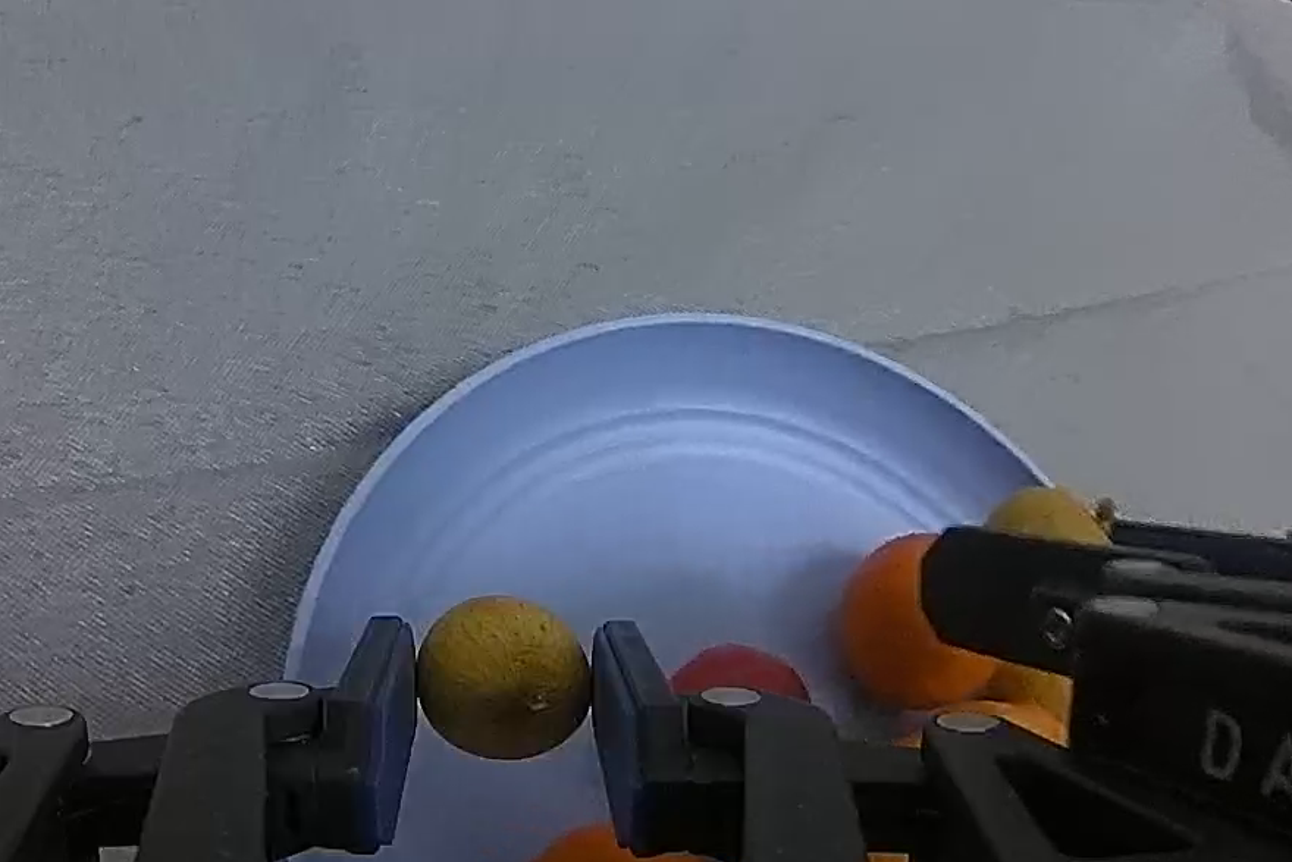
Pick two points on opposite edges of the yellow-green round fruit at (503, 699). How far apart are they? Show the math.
Real size ≈ 2.3 cm
Endpoints: (503, 595), (503, 761)
Apparent size = 761 - 595 = 166 px
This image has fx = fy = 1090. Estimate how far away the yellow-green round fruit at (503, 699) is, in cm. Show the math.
Depth = focal length * real size / apparent size = 1090 * 2.3 / 166 = 15.1 cm
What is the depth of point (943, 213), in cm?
32.1
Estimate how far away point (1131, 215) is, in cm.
34.8
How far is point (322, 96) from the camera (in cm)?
28.7
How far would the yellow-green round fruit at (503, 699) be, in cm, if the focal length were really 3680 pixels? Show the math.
Depth = focal length * real size / apparent size = 3680 * 2.3 / 166 = 51.0 cm
